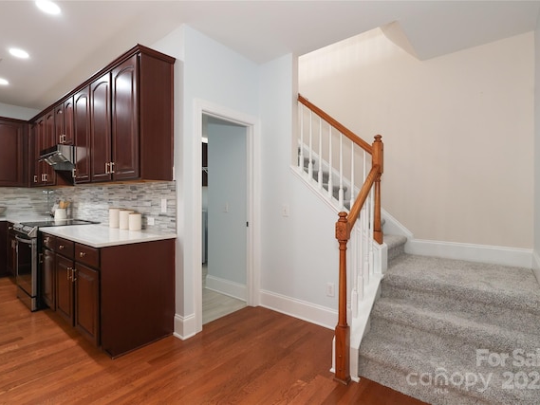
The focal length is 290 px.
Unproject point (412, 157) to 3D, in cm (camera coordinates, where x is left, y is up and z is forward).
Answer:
(-164, 51, 333)

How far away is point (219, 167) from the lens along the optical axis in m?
3.67

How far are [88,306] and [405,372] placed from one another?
2359 millimetres

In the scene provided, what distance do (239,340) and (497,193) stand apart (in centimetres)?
285

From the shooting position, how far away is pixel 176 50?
262cm

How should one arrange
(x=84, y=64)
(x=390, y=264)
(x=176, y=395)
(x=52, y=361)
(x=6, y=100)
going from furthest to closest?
1. (x=6, y=100)
2. (x=84, y=64)
3. (x=390, y=264)
4. (x=52, y=361)
5. (x=176, y=395)

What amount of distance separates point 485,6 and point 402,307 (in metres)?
2.43

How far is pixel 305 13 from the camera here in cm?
237

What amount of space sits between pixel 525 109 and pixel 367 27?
1.67 meters

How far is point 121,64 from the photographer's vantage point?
2.55 metres

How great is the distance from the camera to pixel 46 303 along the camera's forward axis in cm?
306

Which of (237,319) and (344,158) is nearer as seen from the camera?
(237,319)

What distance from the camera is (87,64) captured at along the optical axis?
340 centimetres

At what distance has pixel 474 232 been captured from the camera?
3008mm

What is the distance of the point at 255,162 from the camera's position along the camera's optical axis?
3.24 metres

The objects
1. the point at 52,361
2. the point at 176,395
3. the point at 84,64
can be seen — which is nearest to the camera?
the point at 176,395

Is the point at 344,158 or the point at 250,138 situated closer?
the point at 250,138

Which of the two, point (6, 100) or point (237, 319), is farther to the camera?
point (6, 100)

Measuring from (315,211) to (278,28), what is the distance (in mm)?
1707

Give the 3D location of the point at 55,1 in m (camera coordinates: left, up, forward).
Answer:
(1.68, 1.58, 2.28)

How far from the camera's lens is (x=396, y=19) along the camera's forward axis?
2441mm

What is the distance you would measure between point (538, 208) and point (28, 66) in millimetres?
5437

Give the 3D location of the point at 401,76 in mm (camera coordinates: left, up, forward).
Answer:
(-1535, 1468, 3370)
